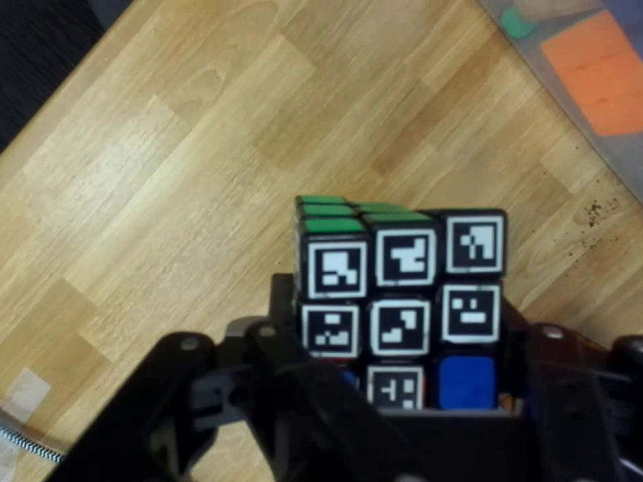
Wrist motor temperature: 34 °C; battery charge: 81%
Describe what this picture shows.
A black gripper holds a puzzle cube covered in black-and-white square markers, with some green and blue stickers, above a wooden surface.

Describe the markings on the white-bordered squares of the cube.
They have blocky black-and-white patterns like fiducial markers.

Looking at this photo, is the surface at [384, 356] or the surface at [333, 180] farther from where the picture was taken?
The surface at [333, 180]

Measure the straight-line distance from the surface at [601, 314] to the surface at [100, 237]. Answer in centimeters. No need to be exact.
About 27 cm

what depth is the speed cube seen at [402, 328] at
Answer in centimeters. No need to be exact.
About 14 cm

Are the camera and the surface at [144, 364] more than 4 cm apart? (yes/no)
Yes

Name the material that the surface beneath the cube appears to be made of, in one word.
Wood

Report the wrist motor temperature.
34 °C

